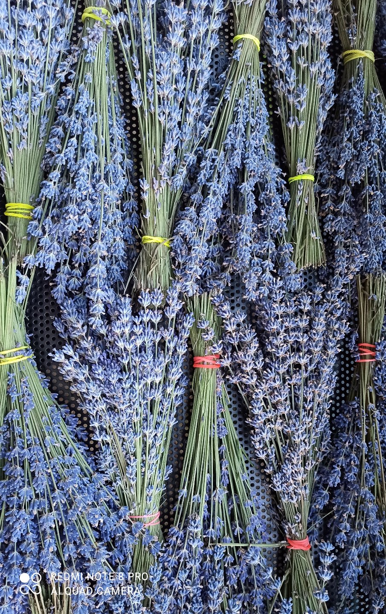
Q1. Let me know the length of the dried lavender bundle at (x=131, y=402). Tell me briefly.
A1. I'd put the dried lavender bundle at (x=131, y=402) at 300mm.

